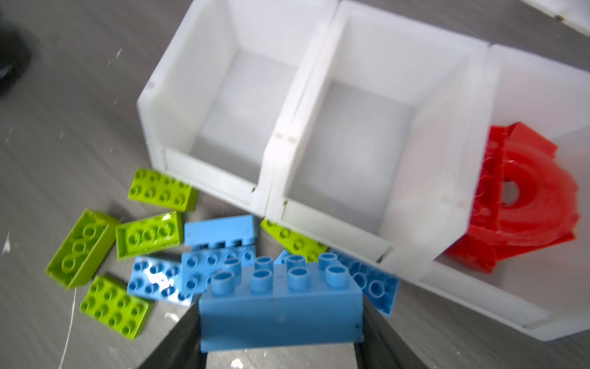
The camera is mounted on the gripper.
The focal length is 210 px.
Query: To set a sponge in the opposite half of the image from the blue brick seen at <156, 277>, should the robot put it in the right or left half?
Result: Right.
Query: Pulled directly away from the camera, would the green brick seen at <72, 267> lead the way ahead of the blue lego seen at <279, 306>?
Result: Yes.
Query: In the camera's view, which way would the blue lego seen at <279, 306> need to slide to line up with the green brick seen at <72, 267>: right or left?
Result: Left.
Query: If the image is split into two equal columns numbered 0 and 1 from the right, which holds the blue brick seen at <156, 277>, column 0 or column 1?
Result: Column 1.
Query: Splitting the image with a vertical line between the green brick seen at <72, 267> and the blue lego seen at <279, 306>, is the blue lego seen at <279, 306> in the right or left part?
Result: Right.
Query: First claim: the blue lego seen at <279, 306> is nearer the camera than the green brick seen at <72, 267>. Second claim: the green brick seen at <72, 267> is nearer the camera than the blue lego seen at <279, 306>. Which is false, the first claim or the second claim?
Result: The second claim.
